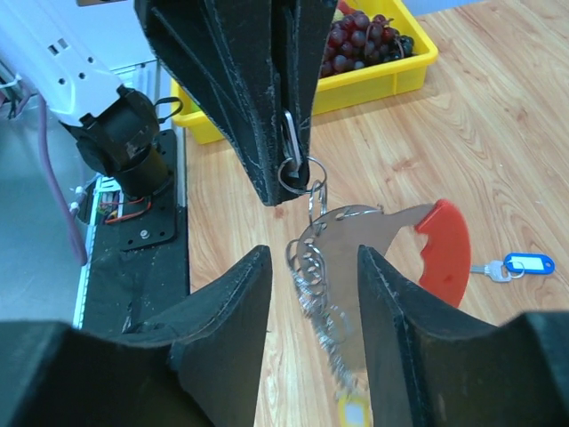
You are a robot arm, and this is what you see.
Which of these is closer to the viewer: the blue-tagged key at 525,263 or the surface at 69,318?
The blue-tagged key at 525,263

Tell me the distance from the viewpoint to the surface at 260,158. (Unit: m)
0.140m

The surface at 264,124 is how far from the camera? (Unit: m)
0.124m

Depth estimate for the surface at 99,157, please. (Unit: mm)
435mm

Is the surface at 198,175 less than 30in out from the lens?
Yes

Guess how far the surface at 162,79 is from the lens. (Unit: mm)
684mm

